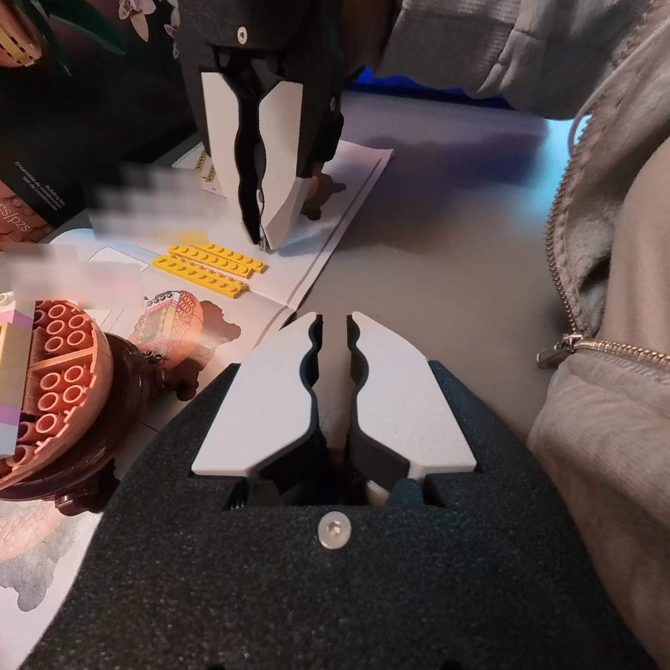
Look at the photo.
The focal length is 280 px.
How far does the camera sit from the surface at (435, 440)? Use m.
0.069 m.
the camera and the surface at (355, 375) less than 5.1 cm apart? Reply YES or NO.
NO.
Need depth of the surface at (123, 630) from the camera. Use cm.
4.0 cm.
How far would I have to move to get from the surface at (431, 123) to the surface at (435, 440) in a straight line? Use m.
0.347 m.
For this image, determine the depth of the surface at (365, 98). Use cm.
32.1 cm.
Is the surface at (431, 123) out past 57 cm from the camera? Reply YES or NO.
NO.
